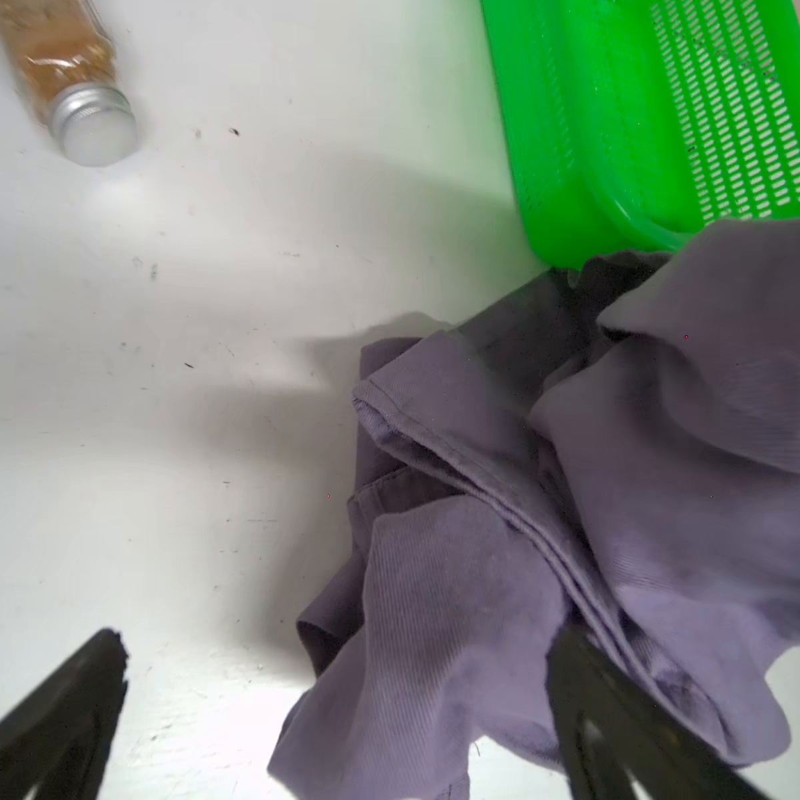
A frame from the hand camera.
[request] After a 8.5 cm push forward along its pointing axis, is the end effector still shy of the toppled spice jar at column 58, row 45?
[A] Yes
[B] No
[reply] A
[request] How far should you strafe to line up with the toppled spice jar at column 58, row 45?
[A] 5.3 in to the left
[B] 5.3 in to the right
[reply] A
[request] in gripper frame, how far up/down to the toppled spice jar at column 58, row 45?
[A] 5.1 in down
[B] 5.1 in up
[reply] B
